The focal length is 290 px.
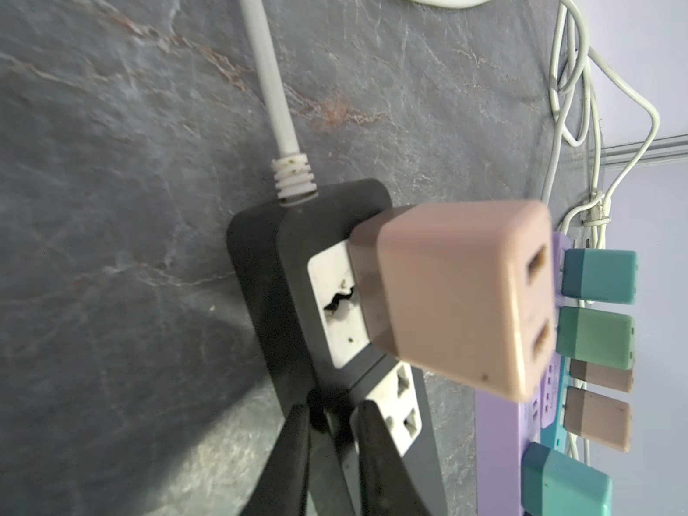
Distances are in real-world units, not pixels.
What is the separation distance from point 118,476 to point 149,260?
5.5 cm

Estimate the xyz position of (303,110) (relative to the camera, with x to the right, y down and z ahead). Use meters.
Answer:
(-0.016, -0.054, 0.113)

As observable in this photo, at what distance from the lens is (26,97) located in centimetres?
6.2

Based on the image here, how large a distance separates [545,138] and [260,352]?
1.226ft

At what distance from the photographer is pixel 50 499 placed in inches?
2.70

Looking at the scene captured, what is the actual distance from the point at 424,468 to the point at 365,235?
4.02 inches

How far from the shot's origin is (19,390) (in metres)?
0.064

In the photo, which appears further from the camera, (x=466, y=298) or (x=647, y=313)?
(x=647, y=313)

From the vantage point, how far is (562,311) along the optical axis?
0.278m

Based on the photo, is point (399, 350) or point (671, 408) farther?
point (671, 408)

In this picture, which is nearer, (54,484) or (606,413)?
(54,484)

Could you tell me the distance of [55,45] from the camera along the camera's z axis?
0.064 meters

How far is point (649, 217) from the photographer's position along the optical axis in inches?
25.18

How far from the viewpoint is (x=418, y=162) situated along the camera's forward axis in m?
0.169

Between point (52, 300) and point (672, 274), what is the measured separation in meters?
0.870

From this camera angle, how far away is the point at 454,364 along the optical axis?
7.6 centimetres

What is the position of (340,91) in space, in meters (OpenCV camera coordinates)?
(-0.002, -0.067, 0.126)
